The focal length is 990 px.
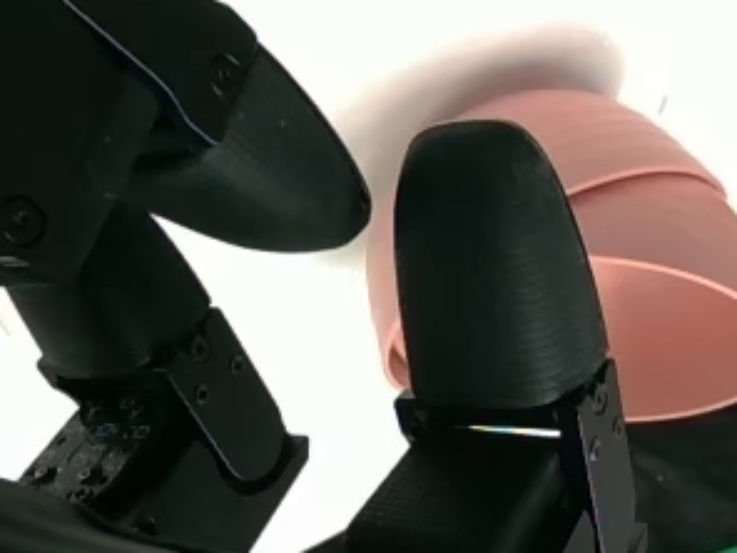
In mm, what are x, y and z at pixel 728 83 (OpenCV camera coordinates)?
(135, -73, 364)

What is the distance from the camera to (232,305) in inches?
14.30

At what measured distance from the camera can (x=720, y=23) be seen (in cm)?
33.2

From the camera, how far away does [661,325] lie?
1.151ft

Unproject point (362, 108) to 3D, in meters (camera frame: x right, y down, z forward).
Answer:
(-0.001, -0.049, 0.304)

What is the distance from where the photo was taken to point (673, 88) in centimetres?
35.4

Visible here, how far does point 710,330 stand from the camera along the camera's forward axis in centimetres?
33.2

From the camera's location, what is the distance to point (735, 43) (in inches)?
13.58

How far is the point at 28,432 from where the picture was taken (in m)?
0.381

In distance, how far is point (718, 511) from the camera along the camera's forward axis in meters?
0.844

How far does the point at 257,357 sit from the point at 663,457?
0.576 meters

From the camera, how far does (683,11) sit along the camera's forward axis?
0.320 metres

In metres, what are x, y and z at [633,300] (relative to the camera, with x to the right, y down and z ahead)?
(0.098, 0.009, 0.359)
